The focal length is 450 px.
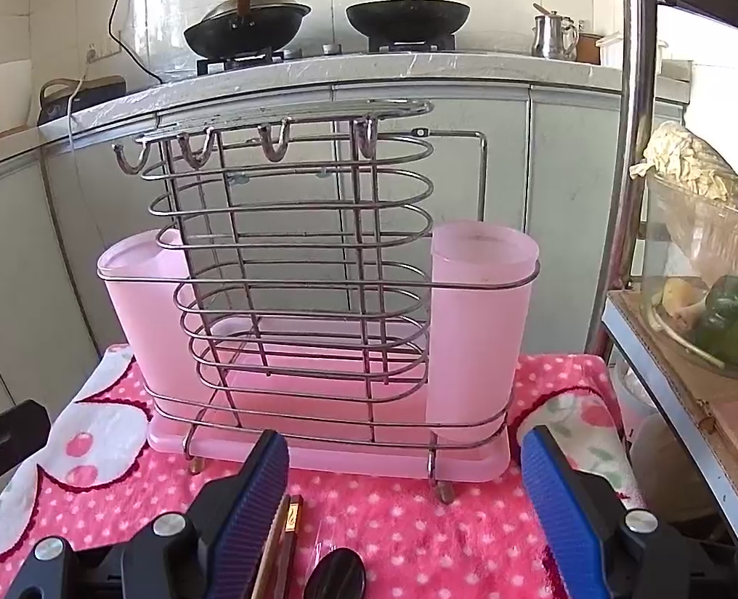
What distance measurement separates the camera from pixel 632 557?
6.1cm

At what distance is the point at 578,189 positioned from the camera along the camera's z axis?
0.861 meters

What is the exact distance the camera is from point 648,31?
326 mm

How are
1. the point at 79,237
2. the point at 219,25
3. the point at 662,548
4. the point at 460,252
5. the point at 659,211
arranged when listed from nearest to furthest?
the point at 662,548, the point at 460,252, the point at 659,211, the point at 219,25, the point at 79,237

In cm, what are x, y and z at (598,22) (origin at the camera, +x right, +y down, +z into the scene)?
(69.9, -89.8, 108.7)

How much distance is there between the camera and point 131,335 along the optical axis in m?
0.278

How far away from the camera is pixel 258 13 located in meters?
0.870

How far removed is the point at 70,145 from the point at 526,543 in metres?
1.156

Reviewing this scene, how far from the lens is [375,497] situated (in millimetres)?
282

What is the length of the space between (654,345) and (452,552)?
27.2 cm

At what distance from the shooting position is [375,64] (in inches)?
30.24

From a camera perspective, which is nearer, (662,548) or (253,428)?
(662,548)

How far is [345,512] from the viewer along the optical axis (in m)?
0.274

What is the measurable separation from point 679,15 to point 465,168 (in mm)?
655

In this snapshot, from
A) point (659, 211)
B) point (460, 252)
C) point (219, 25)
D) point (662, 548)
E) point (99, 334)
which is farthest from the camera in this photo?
point (99, 334)

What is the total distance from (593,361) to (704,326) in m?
0.115

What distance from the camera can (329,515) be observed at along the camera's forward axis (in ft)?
0.893

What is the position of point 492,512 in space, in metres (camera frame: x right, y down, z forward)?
(0.079, 0.140, 0.262)

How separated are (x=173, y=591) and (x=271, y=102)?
35.27 inches

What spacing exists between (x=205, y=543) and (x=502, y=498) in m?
0.250

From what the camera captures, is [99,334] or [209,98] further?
[99,334]

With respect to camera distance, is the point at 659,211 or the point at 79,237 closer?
the point at 659,211

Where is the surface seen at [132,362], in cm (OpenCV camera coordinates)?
(-25.5, 6.4, 43.0)
